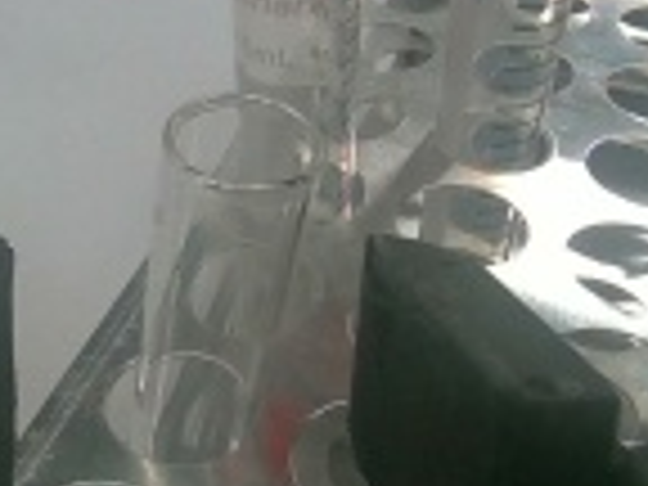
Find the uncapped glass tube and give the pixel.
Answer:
[222, 294]

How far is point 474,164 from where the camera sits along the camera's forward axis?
160 mm

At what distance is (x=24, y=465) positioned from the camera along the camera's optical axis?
0.101 meters

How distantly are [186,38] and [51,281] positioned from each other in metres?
0.125

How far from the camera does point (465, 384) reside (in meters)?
0.074

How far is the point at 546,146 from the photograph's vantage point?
167mm

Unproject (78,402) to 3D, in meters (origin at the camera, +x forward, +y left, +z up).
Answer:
(0.116, 0.030, -0.019)

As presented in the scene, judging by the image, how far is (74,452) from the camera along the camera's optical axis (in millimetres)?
105

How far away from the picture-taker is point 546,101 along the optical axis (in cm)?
17.7

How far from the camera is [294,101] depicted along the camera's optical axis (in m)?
0.131

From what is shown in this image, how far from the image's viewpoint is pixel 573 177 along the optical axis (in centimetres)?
16.1

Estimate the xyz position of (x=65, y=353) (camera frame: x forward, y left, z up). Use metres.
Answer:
(0.219, 0.059, -0.025)

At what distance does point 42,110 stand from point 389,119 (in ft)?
0.517
